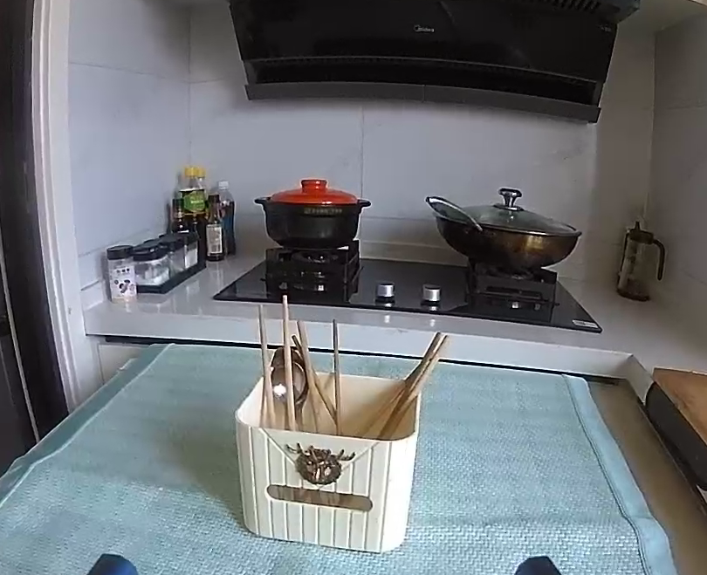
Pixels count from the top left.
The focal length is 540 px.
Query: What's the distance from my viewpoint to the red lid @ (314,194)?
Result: About 45.6 inches.
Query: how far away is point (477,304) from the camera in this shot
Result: About 41.8 inches.
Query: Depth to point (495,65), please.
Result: About 46.5 inches.
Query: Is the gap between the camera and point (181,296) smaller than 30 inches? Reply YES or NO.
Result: NO.
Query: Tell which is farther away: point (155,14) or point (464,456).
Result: Point (155,14).
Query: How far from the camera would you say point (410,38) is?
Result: About 46.1 inches.
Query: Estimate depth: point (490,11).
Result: About 43.0 inches.
